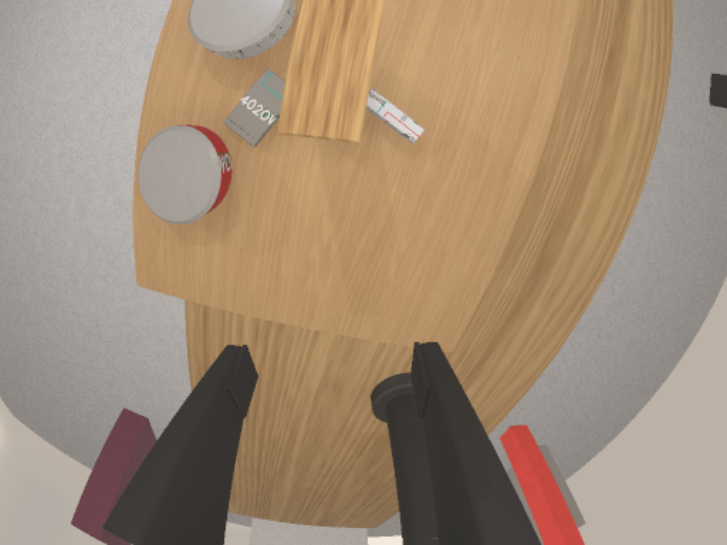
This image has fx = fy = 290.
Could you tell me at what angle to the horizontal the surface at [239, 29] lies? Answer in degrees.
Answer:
0 degrees.
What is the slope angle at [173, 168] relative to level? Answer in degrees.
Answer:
0 degrees.
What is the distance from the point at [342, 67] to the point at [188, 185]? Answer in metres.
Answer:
0.182 m.
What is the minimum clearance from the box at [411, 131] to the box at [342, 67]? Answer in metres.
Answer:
0.005 m.
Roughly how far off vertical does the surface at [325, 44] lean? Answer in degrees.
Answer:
90 degrees.
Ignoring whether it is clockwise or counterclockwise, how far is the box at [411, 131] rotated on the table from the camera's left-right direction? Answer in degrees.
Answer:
37 degrees.
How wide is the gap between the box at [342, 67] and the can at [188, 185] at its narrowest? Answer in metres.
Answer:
0.076 m.
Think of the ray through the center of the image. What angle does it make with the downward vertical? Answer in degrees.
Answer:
27 degrees.
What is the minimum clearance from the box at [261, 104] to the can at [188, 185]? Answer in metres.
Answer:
0.012 m.
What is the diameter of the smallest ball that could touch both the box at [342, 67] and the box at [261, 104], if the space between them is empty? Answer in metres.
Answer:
0.017 m.
